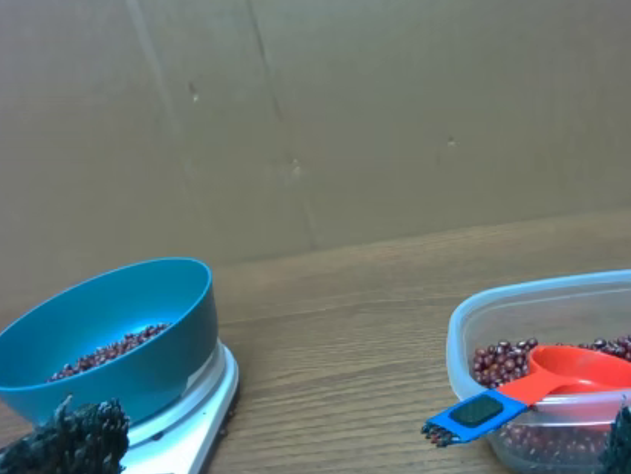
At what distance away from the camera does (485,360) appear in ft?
1.054

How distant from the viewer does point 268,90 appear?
0.595 m

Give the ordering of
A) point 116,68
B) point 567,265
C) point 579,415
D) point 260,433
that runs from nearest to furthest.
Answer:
point 579,415, point 260,433, point 567,265, point 116,68

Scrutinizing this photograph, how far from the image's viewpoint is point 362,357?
0.426 meters

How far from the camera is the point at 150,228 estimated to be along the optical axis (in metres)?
0.710

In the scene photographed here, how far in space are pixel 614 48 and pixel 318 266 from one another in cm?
40.7

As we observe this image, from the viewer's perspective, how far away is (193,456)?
1.121 feet

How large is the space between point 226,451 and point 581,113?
1.609 ft

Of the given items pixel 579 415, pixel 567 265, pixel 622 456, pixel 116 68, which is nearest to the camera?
pixel 622 456

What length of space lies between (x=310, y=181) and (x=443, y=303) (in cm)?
24.6

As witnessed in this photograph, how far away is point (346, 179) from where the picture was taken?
618 mm

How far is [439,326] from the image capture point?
43.6 cm

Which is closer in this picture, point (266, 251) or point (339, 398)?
point (339, 398)

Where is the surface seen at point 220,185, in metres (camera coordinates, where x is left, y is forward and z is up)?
(0.120, 0.659, 0.066)

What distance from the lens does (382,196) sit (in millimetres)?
615

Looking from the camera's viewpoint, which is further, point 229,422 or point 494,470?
point 229,422

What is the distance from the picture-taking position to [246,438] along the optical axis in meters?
0.372

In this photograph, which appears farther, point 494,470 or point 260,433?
point 260,433

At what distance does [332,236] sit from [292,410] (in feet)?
0.992

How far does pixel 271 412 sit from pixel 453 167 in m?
0.352

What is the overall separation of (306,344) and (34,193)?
1.596 feet

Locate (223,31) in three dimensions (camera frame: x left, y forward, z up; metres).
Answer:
(0.101, 0.578, 0.232)

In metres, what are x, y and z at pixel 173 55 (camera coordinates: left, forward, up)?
(0.164, 0.603, 0.211)
